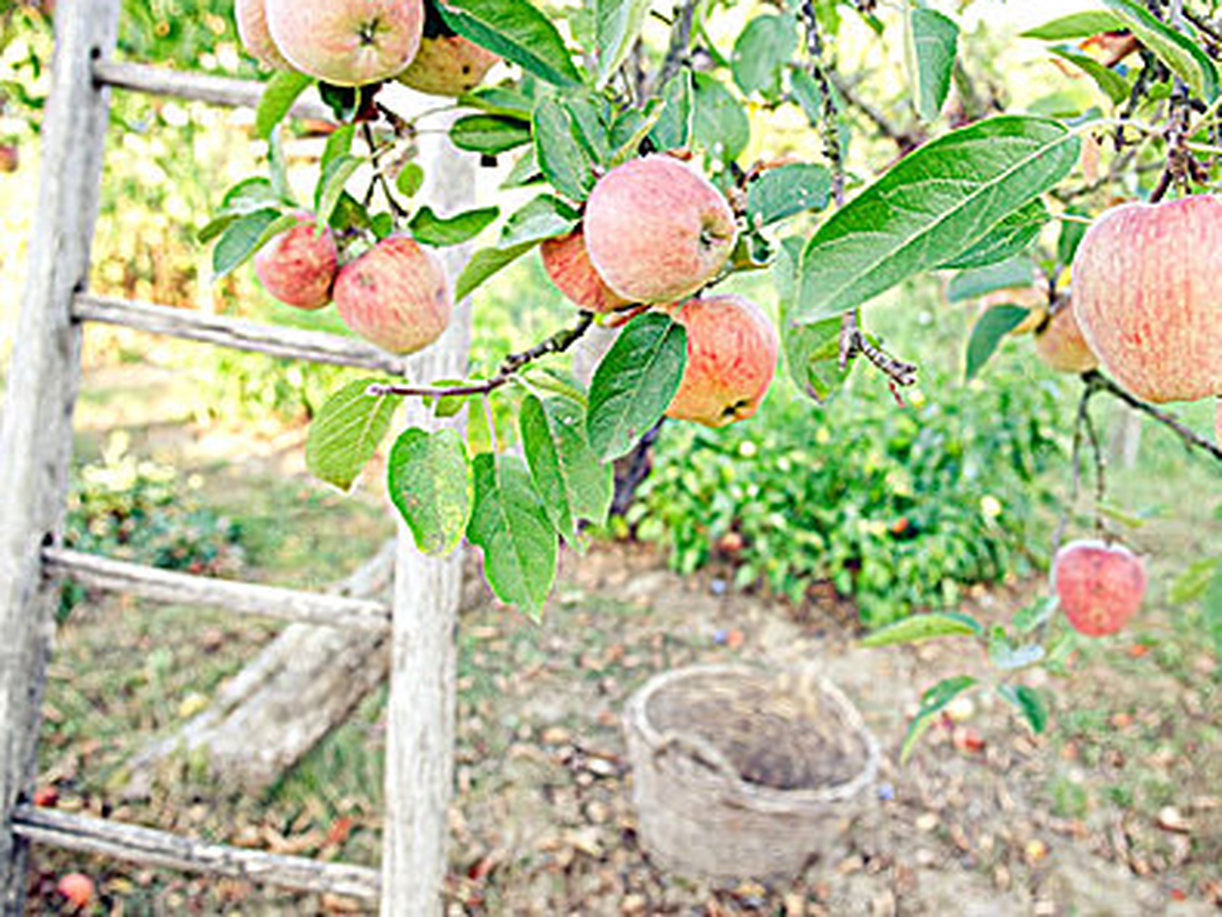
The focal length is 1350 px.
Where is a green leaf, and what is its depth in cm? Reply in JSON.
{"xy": [933, 208], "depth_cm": 45.0}
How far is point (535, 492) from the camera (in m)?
0.58
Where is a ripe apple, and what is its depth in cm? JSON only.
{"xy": [1189, 294], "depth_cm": 47.1}
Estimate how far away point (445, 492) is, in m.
0.55
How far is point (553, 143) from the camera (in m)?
0.55
